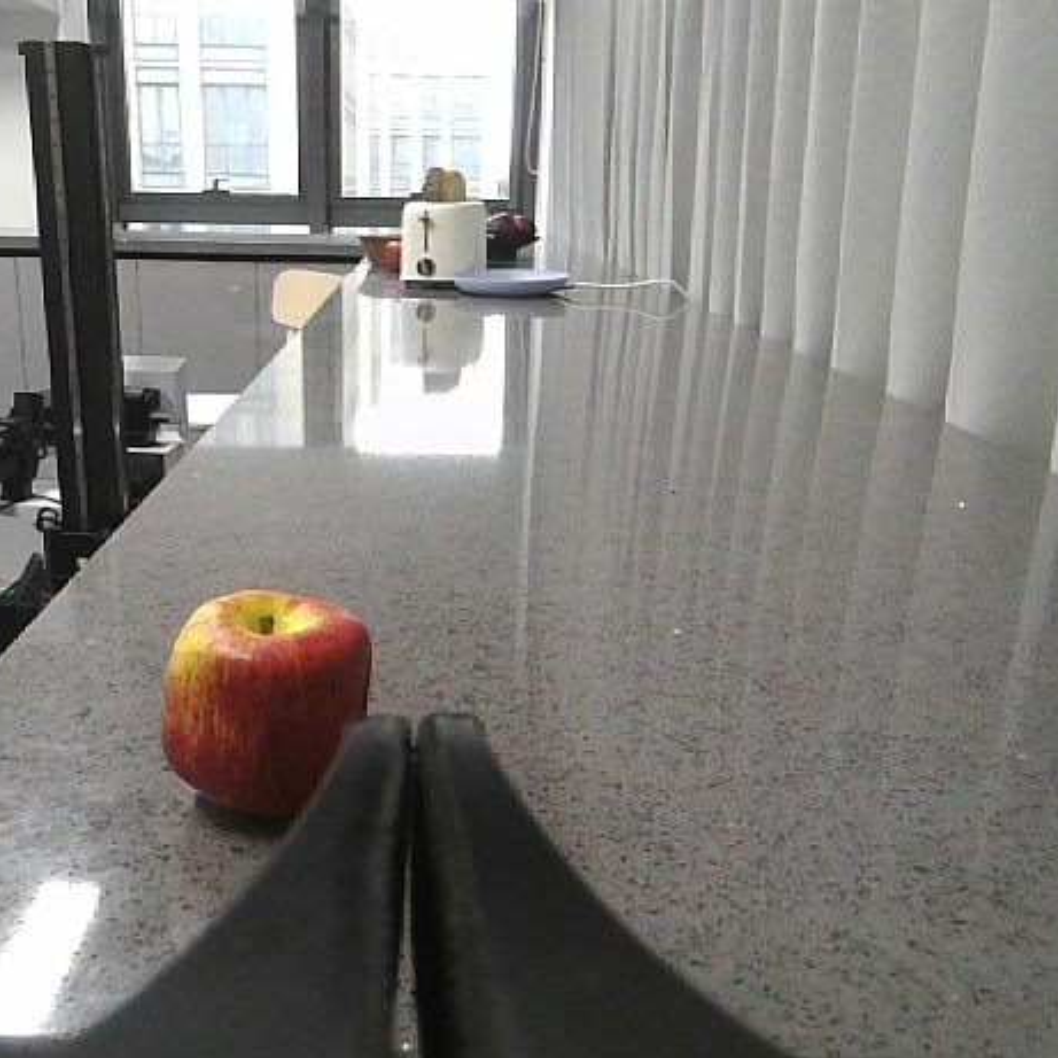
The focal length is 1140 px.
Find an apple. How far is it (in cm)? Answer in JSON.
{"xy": [262, 701], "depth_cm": 35.3}
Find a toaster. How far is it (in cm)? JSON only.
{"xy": [441, 237], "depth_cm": 219.6}
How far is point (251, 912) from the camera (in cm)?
8.2
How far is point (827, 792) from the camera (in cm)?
40.3
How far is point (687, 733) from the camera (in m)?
0.446
